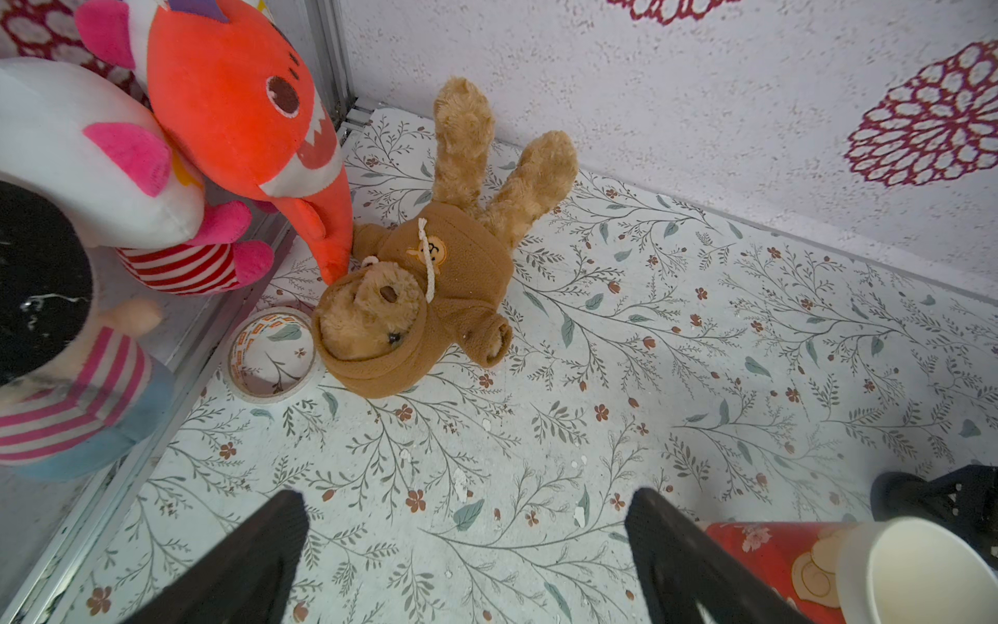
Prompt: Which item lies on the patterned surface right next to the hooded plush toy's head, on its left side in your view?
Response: The roll of tape

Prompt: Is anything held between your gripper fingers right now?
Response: No, the space between my gripper fingers is empty.

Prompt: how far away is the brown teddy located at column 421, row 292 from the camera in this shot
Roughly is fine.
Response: 12 inches

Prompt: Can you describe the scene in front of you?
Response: I see a white surface printed with leafy vines and small flowers, with a brown plush toy in a hooded outfit and a roll of tape lying on it. Several colourful plush toys are along the left side, including an orange-red one with a toothy mouth. A red and white cylindrical object is at the lower right, and my dark gripper fingers are at the bottom edge.

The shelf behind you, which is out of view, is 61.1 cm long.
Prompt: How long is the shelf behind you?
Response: 61.1 cm

